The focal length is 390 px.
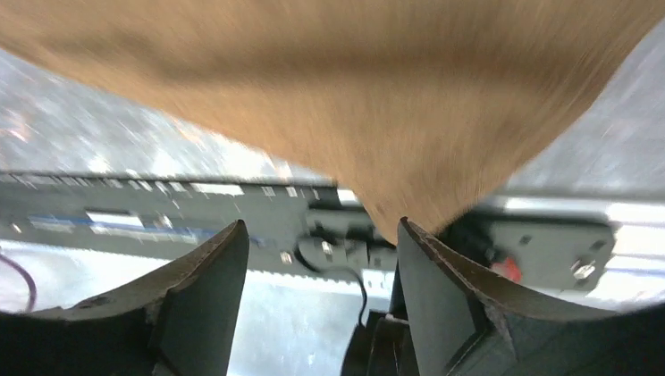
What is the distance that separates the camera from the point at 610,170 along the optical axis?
20.7cm

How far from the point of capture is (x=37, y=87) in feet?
0.912

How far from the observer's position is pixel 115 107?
0.271m

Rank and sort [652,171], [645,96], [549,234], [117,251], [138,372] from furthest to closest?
1. [117,251]
2. [549,234]
3. [652,171]
4. [645,96]
5. [138,372]

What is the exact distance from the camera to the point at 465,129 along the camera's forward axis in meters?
0.212

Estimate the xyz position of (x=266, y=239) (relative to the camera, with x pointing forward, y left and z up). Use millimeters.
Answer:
(337, 57, -45)

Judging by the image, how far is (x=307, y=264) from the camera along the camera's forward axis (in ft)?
1.123

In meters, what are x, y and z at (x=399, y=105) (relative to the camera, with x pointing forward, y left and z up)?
(0.212, -0.037, 0.045)

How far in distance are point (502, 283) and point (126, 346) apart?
0.076 meters

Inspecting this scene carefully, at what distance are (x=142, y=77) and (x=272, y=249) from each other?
17.5 cm

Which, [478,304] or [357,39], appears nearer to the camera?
[478,304]

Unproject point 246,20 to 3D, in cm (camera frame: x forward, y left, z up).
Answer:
(20.0, 4.5, 8.7)

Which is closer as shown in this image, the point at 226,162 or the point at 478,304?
the point at 478,304

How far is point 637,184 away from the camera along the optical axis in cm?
21.0

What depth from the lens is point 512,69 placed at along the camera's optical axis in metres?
0.182

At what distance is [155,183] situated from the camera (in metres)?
0.324

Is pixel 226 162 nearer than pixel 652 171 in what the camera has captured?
No

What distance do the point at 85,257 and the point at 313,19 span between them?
44.1 cm

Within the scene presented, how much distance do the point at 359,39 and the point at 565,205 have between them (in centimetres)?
15.6

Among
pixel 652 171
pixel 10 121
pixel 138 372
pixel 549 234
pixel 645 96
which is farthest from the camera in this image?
pixel 10 121

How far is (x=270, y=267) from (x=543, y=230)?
9.22 inches

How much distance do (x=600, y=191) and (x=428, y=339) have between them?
17.3cm

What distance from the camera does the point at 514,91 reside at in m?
0.190
